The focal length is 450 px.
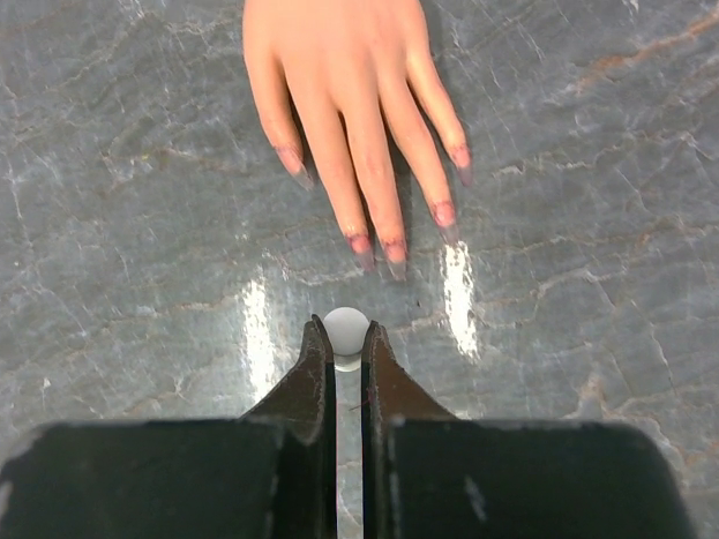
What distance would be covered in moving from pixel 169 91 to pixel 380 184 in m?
0.131

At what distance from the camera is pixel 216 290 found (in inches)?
9.99

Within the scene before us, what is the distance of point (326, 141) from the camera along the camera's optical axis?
21.2 cm

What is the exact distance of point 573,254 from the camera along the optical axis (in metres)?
0.233

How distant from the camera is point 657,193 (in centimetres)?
22.6

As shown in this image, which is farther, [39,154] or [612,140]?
[39,154]

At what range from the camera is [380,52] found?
200mm

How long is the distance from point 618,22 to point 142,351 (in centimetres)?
30.8

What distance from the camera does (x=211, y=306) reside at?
0.837 ft

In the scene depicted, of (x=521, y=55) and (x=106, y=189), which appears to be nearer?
(x=521, y=55)

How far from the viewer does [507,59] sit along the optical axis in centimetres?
22.7

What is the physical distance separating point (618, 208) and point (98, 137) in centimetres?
28.3

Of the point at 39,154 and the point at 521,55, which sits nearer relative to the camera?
the point at 521,55

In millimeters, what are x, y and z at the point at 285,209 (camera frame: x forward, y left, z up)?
(245, 40, 32)

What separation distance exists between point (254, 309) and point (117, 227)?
92 mm

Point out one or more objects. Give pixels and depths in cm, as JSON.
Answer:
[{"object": "cap", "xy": [347, 328], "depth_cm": 13.7}, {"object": "nails", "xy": [444, 212], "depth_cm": 22.7}]

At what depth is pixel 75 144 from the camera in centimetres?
25.3

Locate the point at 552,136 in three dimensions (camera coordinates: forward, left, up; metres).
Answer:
(0.228, -0.098, 0.067)
